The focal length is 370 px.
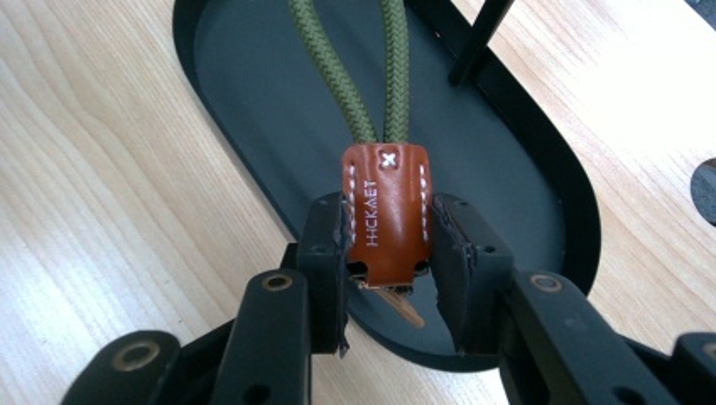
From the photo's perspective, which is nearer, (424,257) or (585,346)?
(585,346)

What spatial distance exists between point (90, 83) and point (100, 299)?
13.4 cm

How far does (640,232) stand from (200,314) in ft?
0.878

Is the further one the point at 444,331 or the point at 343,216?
the point at 444,331

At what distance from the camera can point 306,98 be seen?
231mm

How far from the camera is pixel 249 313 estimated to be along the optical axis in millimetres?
61

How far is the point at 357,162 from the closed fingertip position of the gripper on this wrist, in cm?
2.5

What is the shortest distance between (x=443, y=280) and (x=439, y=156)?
14.9cm

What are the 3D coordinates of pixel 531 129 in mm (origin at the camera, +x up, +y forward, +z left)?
(43, 215, -102)

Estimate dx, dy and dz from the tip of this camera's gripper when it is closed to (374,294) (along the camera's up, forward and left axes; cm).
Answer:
(-4.7, 9.9, -0.1)

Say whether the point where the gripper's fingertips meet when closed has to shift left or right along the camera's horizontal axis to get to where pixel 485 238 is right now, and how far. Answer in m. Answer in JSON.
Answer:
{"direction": "right", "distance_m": 0.018}

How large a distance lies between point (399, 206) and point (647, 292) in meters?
0.210

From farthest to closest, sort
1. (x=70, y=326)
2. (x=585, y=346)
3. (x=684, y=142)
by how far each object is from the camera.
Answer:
(x=684, y=142) → (x=70, y=326) → (x=585, y=346)

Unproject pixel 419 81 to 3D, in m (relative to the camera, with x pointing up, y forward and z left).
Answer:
(0.077, 0.235, -0.040)

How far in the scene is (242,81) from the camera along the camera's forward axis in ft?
0.762

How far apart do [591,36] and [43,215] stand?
364 millimetres

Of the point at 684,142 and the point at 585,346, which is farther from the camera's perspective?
the point at 684,142

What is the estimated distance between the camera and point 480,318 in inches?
3.01

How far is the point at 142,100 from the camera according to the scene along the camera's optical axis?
228mm

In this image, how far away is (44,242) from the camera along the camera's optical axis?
0.211 meters

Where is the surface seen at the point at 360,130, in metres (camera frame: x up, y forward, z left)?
(0.019, 0.100, -0.001)

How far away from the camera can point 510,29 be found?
9.64 inches

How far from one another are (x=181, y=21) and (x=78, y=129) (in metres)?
0.092

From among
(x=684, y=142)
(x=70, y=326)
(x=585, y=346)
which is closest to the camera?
(x=585, y=346)

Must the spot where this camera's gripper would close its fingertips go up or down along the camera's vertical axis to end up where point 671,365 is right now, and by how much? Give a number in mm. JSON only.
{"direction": "down", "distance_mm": 19}

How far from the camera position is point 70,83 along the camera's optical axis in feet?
0.750

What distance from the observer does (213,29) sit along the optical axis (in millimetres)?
238
